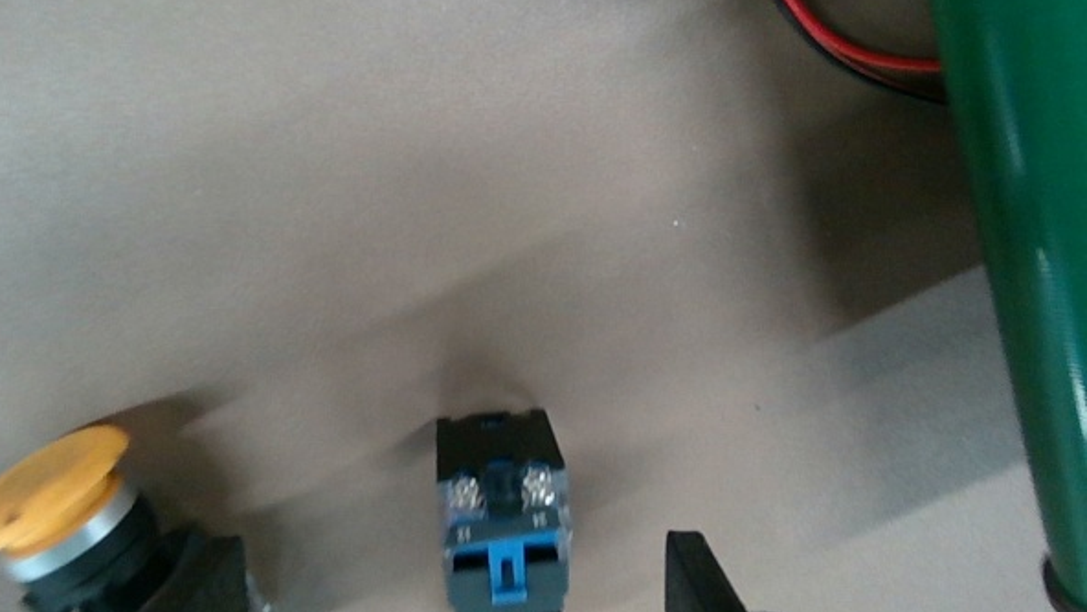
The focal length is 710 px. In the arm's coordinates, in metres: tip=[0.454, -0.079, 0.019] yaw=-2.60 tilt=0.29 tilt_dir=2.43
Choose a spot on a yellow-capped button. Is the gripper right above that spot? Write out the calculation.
Yellow-capped button: at (500, 511)
Going straight down, the gripper lands at: (460, 549)
Gap right in the image ≈ 0.009 m
Gap up in the image ≈ 0.010 m
Image right, in the arm's axes = (cos(yaw), sin(yaw)) = (cos(-2.60), sin(-2.60)) = (-0.857, -0.516)
Image up, in the arm's axes = (-sin(yaw), cos(yaw)) = (0.516, -0.857)
Move = gap right * image right + gap up * image up = 0.009 * (-0.857, -0.516) + 0.010 * (0.516, -0.857) = (-0.003, -0.013) m
Goal = tip + move = (0.454, -0.079) + (-0.003, -0.013) = (0.451, -0.092) m
Length of the move = sqrt((-0.003)^2 + (-0.013)^2) = 0.013 m
Lined up (within 0.02 m)? 0.013 < 0.02, so yes
